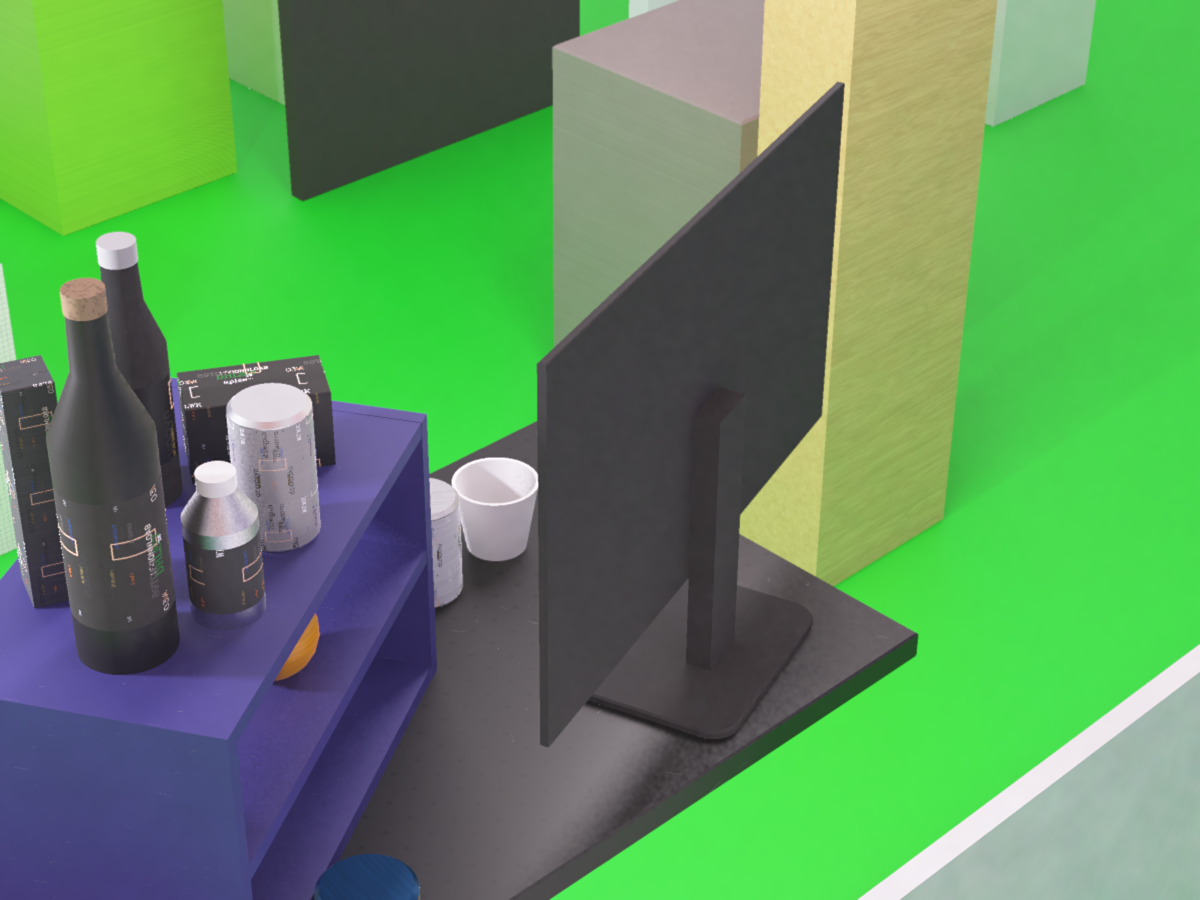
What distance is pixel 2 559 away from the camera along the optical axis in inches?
144.21

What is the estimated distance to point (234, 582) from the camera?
1.705 m

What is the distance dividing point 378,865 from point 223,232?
2.934 m

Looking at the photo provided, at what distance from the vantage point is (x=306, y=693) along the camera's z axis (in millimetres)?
1874

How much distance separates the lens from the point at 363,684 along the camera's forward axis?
209.8 cm

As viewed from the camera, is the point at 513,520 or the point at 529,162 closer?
the point at 513,520

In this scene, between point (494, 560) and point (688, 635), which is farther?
point (494, 560)

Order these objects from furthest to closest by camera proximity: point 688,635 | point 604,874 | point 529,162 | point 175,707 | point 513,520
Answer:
point 529,162
point 604,874
point 513,520
point 688,635
point 175,707

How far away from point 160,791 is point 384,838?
325 millimetres

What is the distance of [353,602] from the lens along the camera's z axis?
1981 millimetres

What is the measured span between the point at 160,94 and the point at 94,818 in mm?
3152

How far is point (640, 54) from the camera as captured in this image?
148.81 inches

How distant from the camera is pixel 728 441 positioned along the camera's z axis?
201.3cm

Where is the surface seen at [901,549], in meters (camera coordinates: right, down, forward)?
(0.487, 0.161, 3.704)

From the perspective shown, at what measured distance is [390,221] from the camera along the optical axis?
15.357ft

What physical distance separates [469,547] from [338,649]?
1.281 ft

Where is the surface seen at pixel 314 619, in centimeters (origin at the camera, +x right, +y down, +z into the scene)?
(-23.3, 13.9, 187.3)
